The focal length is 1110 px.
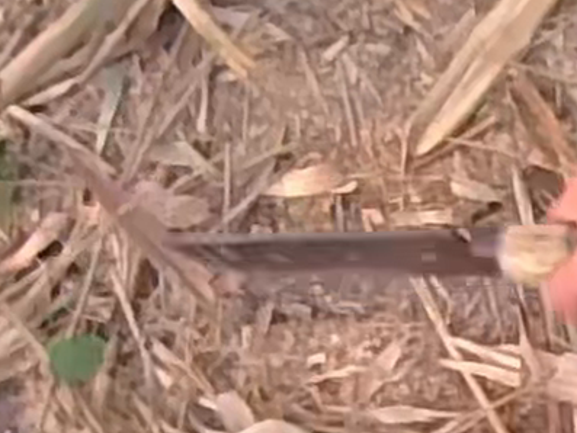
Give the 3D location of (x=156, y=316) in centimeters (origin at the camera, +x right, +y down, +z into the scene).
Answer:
(-10.5, 8.0, 89.9)

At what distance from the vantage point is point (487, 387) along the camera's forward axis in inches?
29.09

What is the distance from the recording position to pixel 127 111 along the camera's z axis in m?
1.045

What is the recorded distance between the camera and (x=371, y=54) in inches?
36.37

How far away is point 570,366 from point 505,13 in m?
0.310

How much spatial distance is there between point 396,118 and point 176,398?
279mm

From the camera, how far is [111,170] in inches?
39.67

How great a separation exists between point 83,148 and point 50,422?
0.865 feet

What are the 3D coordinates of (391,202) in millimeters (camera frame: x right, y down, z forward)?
(80, -11, 852)

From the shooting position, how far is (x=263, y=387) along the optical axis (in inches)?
31.79

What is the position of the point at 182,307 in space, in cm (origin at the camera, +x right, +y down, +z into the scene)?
(-8.3, 7.2, 88.4)

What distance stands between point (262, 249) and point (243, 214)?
20.9cm

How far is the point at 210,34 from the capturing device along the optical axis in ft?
2.801

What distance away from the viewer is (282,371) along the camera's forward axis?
812 mm

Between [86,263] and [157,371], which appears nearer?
[157,371]

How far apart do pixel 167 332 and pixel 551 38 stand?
0.382 meters

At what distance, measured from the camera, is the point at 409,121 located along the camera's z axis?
876mm

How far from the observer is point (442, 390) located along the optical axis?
2.507 feet

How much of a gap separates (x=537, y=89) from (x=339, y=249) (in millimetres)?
279
